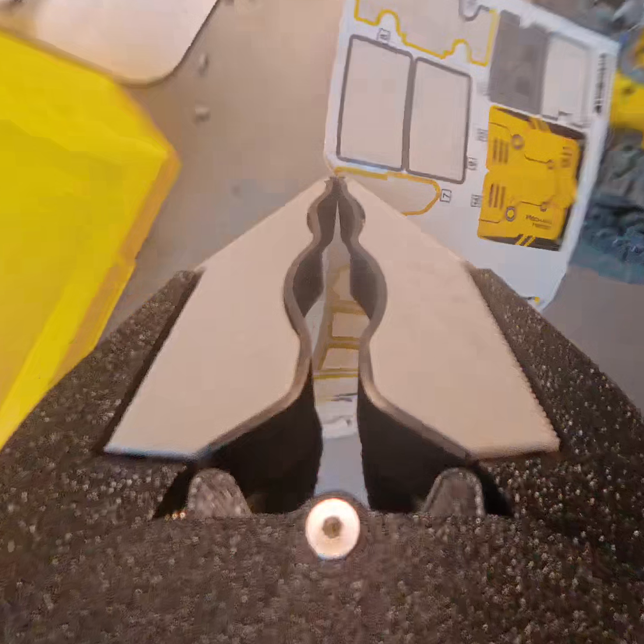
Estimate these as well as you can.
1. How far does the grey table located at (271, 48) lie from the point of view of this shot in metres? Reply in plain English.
That's 0.294 meters.
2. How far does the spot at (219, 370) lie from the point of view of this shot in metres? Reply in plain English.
That's 0.079 meters.
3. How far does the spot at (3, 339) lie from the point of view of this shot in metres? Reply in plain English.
That's 0.282 meters.
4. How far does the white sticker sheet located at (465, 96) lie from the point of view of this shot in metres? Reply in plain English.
That's 0.149 meters.
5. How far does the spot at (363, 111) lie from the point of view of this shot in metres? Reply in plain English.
That's 0.139 meters.
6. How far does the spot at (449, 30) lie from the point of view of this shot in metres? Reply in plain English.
That's 0.142 meters.
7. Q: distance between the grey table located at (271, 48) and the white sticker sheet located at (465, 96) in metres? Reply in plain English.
I get 0.201 meters.
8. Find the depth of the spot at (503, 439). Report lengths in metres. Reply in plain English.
Roughly 0.069 meters.
